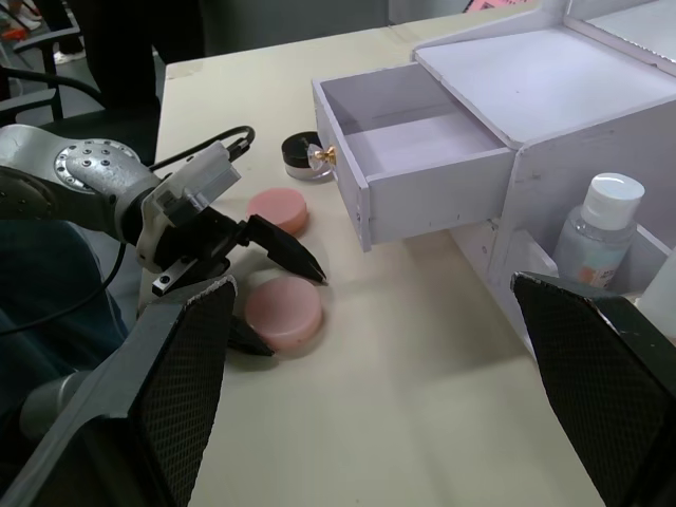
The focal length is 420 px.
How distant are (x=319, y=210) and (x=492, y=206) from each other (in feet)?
0.565

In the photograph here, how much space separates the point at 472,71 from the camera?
11.12 inches

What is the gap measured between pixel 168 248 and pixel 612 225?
0.833 ft

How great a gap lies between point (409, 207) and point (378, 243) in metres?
0.028

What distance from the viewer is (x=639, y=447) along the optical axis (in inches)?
2.47

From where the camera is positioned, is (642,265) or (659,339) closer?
(659,339)

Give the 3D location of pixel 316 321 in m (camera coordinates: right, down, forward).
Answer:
(-0.015, 0.049, 0.281)

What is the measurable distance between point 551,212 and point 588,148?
0.135ft

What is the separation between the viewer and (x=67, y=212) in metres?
0.296

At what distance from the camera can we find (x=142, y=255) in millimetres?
275

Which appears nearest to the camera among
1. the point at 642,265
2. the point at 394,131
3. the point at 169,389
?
the point at 169,389

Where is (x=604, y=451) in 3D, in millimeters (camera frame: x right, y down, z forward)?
(46, 35, 71)

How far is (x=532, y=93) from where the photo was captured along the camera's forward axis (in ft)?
0.817

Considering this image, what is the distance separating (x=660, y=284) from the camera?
0.586 feet

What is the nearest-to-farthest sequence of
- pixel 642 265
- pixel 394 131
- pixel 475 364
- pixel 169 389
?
pixel 169 389, pixel 642 265, pixel 475 364, pixel 394 131

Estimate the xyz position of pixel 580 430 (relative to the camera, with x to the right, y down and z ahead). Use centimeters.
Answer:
(4.6, 3.4, 7.8)

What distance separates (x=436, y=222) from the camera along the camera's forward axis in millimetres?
242

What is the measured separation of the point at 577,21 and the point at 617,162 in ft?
0.496

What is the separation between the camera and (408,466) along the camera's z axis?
0.709 feet

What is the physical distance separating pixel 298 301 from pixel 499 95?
186 mm

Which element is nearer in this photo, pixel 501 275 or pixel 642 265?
pixel 642 265

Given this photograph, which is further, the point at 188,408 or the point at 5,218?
the point at 5,218

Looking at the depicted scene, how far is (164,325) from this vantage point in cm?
6.8
